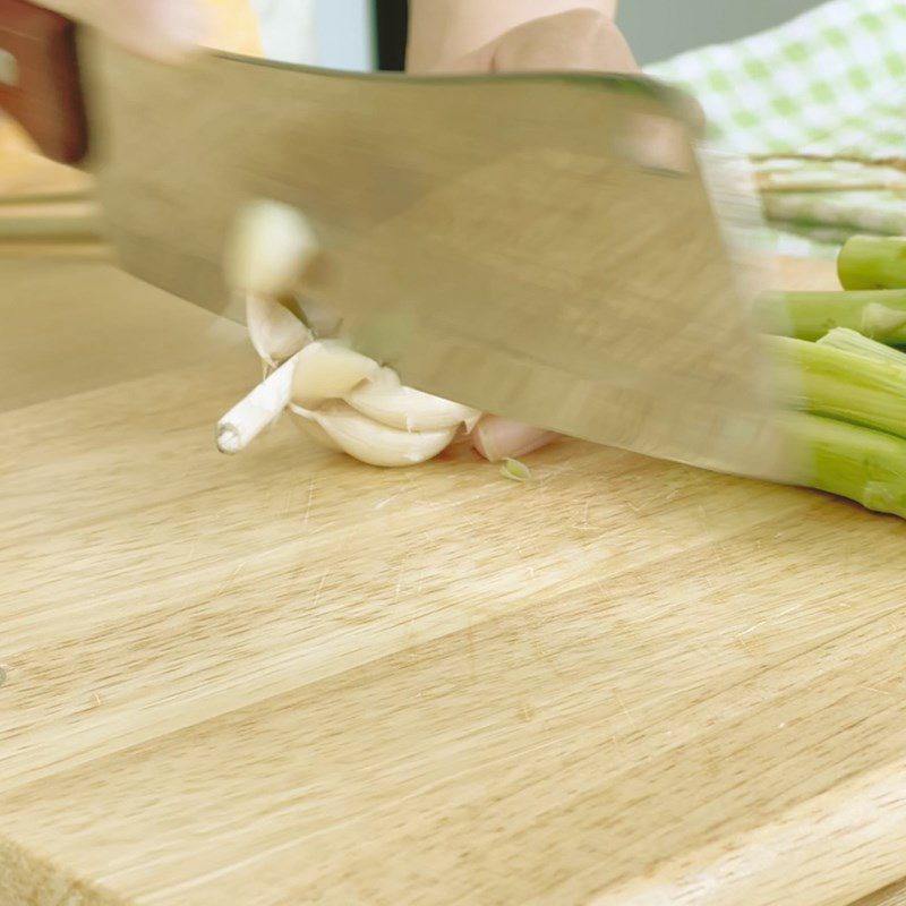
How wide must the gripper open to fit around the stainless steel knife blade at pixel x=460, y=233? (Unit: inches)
2.6

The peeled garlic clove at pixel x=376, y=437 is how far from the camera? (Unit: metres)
0.475

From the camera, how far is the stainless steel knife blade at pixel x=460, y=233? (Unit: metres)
0.430

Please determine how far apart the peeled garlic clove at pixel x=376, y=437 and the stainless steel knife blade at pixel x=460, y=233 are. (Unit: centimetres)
6.4

